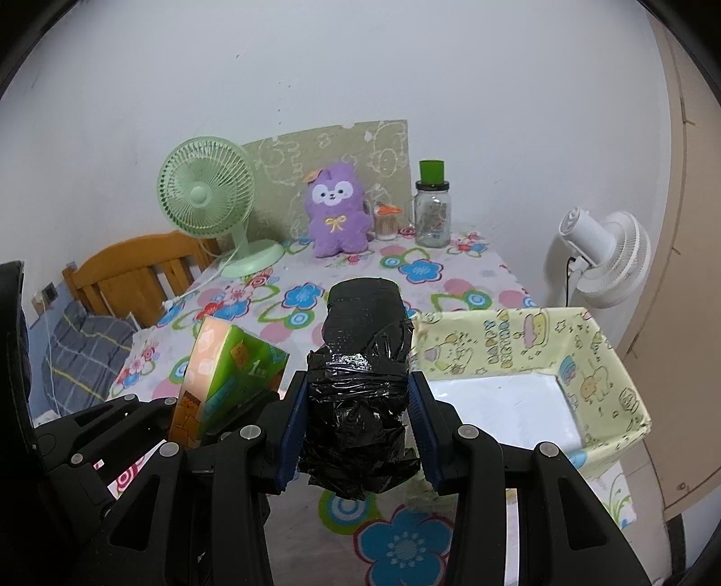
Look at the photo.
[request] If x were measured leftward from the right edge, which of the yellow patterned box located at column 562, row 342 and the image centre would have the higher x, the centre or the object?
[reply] the centre
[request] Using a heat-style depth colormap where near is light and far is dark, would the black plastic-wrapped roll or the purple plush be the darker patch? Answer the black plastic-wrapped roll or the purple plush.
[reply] the purple plush
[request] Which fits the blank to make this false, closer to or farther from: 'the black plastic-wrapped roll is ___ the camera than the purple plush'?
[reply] farther from
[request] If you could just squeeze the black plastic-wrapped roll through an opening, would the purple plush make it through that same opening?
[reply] no
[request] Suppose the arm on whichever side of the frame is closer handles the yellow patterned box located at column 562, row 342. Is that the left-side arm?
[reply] no
